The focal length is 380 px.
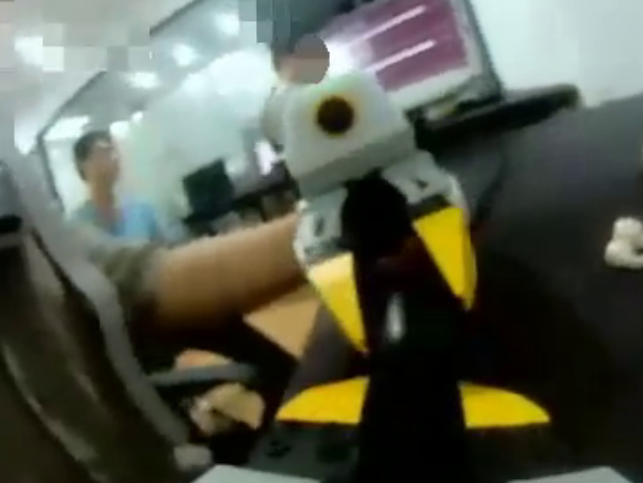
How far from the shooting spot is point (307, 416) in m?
0.091

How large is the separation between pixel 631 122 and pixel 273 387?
626 mm

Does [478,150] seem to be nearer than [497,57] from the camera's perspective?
Yes

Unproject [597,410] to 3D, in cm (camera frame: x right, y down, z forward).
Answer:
(8.2, 5.7, 8.7)

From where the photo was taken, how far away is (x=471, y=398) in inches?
3.68

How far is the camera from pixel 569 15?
81.9cm

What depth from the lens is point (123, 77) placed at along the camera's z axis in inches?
116.89

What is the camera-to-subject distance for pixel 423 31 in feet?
2.100

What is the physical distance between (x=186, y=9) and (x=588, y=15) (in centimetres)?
301.7

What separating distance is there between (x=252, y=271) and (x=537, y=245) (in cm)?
23.8

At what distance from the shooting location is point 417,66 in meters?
0.681

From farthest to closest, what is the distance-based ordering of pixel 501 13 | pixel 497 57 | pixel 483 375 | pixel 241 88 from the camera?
pixel 241 88
pixel 497 57
pixel 501 13
pixel 483 375

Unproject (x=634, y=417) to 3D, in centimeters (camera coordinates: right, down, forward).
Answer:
(8.9, 5.8, 7.5)

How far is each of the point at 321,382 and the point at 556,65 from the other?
1440mm

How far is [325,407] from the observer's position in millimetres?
94

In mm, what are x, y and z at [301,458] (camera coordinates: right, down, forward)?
(-7, 47, 73)

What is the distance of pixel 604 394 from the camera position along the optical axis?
90mm

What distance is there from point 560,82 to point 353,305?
1.465 meters

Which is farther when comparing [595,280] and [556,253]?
[556,253]

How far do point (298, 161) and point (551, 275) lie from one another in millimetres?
158

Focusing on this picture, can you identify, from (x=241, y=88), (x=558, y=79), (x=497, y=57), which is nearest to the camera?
(x=558, y=79)

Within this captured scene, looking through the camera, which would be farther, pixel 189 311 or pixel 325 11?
pixel 325 11

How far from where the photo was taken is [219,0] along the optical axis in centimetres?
252.8
